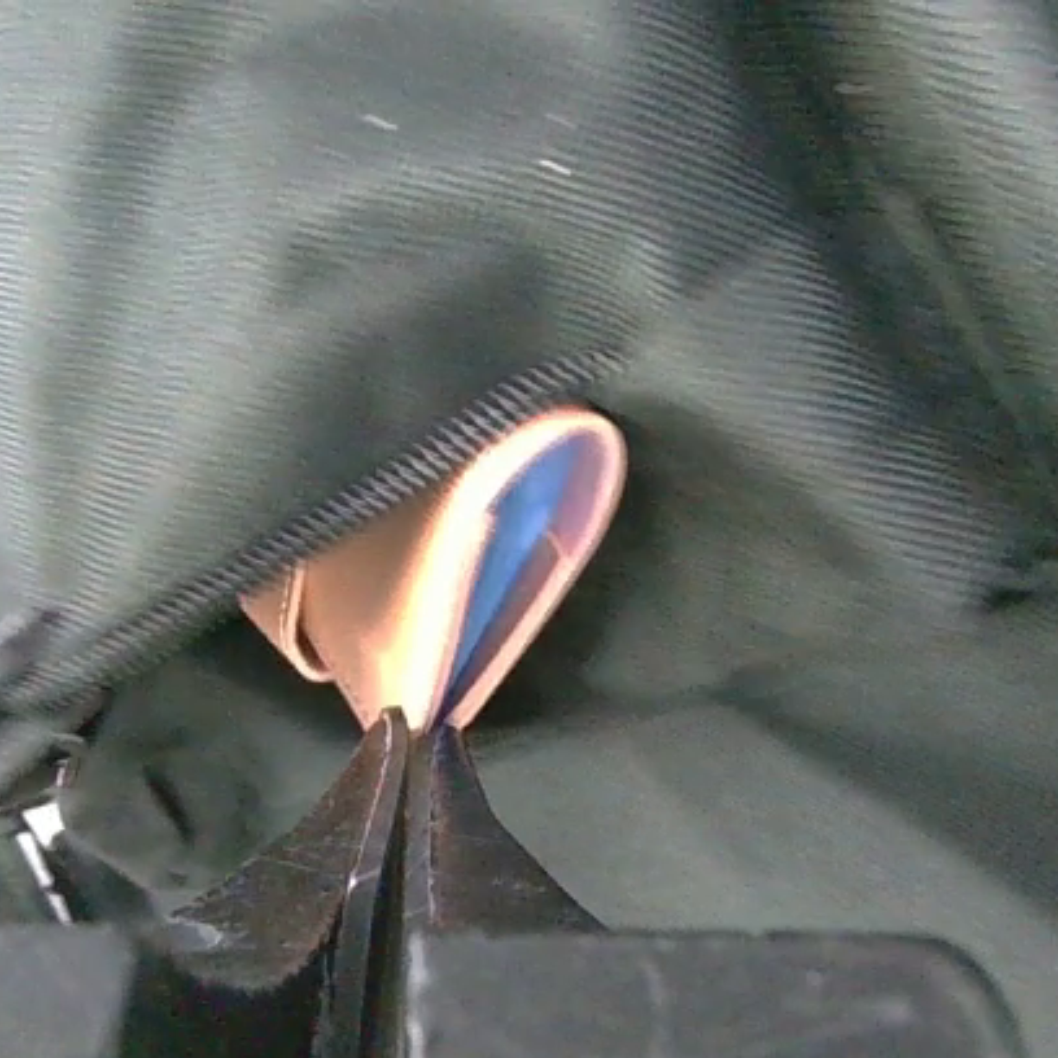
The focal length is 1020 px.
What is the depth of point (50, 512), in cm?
14.3
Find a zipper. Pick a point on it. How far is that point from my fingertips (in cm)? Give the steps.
Where the fingertips would meet: at (417, 743), depth ≈ 14.9 cm
Zipper: at (200, 602), depth ≈ 13.5 cm
Forward = object depth − fingertip depth = 13.5 − 14.9 = -1.4 cm
Right of the fingertips ≈ -2.8 cm
Down from the fingertips ≈ -2.0 cm
Total distance = √(forward² + right² + down²) = √((-1.4)² + (-2.8)² + (-2.0)²) = 3.7 cm
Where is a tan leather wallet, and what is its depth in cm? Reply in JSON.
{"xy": [423, 608], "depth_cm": 13.7}
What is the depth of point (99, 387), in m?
0.14
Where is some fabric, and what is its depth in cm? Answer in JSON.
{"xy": [895, 659], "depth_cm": 17.0}
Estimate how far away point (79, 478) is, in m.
0.14
